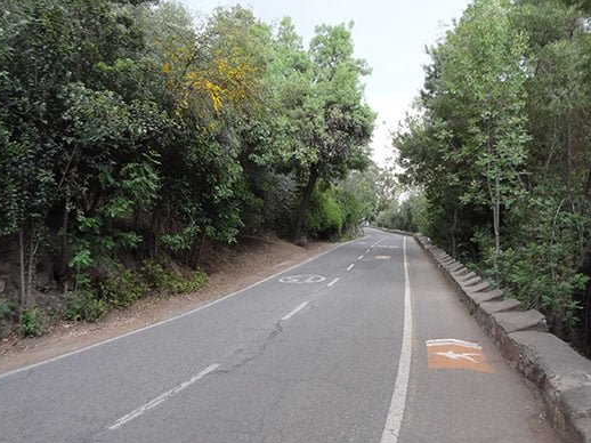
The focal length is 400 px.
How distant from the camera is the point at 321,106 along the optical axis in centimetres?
2024

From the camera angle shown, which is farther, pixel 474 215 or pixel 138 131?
pixel 474 215

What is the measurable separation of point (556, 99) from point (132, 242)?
11.6 metres

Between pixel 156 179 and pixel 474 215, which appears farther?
pixel 474 215

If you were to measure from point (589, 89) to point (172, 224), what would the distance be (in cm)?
1223

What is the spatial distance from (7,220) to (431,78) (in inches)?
842

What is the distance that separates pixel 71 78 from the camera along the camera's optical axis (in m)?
8.05

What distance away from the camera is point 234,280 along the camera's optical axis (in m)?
14.0

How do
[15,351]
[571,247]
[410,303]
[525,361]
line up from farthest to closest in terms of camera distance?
[410,303] > [571,247] > [15,351] > [525,361]

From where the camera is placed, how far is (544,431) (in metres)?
3.59

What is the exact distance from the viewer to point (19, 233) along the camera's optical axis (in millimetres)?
7741

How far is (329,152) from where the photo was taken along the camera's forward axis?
69.4ft

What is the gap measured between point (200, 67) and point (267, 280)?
7.02 metres

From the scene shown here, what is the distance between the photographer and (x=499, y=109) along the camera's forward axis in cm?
1016

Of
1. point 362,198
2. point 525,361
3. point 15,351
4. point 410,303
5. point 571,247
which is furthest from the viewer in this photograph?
point 362,198

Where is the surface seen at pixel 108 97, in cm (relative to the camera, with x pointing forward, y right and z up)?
(798, -362, 241)

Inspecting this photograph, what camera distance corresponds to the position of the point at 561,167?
37.8 ft

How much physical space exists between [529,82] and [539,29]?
9.93ft

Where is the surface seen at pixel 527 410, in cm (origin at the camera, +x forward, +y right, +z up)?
(401, 241, -196)

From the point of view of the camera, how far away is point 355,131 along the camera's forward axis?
72.2 feet

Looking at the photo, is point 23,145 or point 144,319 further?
point 144,319

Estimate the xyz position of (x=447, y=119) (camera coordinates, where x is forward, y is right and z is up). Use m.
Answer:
(15.65, 6.06, 4.06)

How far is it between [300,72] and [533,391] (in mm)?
20647
